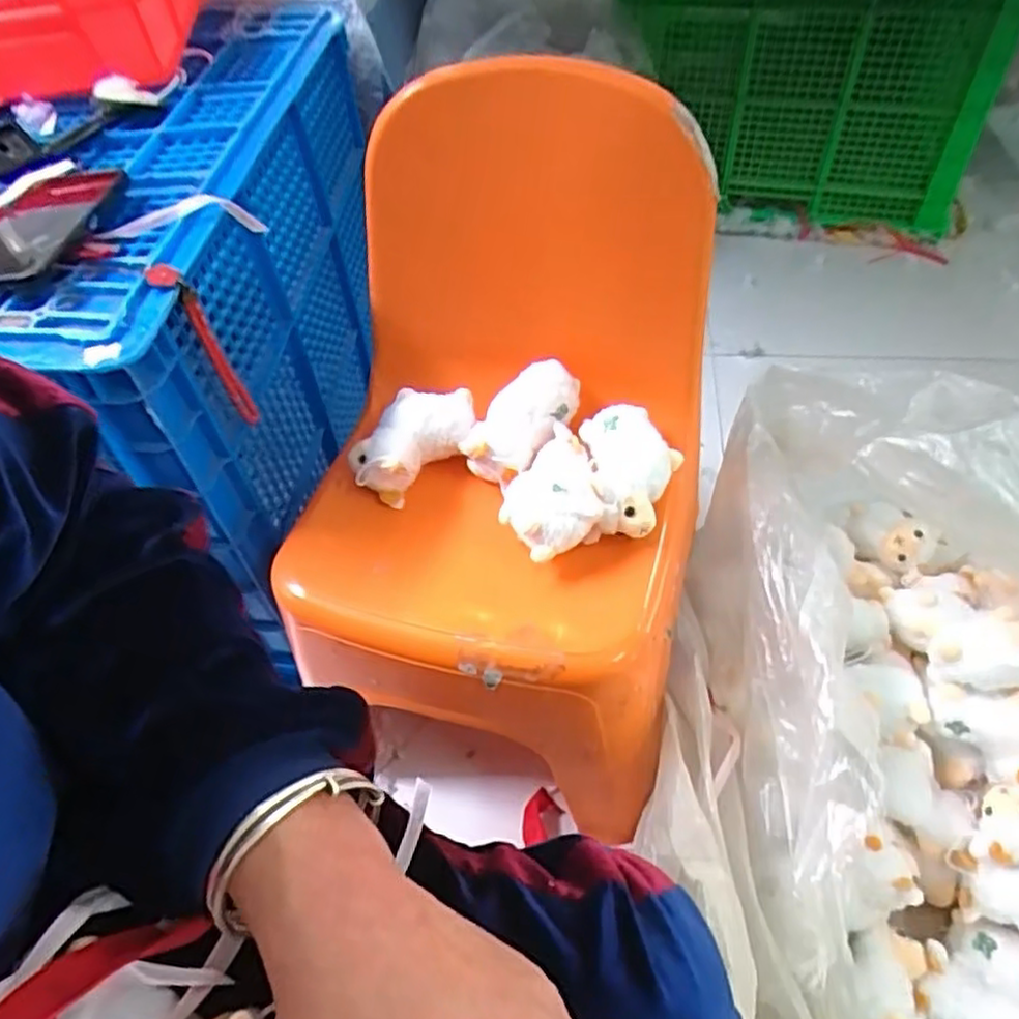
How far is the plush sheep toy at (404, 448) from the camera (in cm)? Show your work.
Edge pixels: (469, 390), (379, 499)
True size: about 13.0 cm
Size in the image = sqrt((469 - 379)^2 + (499 - 390)^2) = 141 px
Focal length: about 720 px
Distance = focal length * true size / size in the image = 720 * 13.0 / 141 = 66.4 cm
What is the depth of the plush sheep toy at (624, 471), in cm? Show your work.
Edge pixels: (632, 404), (632, 538)
True size: about 11.5 cm
Size in the image = 538 - 404 = 134 px
Distance = focal length * true size / size in the image = 720 * 11.5 / 134 = 61.8 cm
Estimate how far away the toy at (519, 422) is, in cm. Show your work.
Edge pixels: (567, 369), (473, 474)
True size: about 12.7 cm
Size in the image = sqrt((567 - 473)^2 + (474 - 369)^2) = 141 px
Distance = focal length * true size / size in the image = 720 * 12.7 / 141 = 64.9 cm
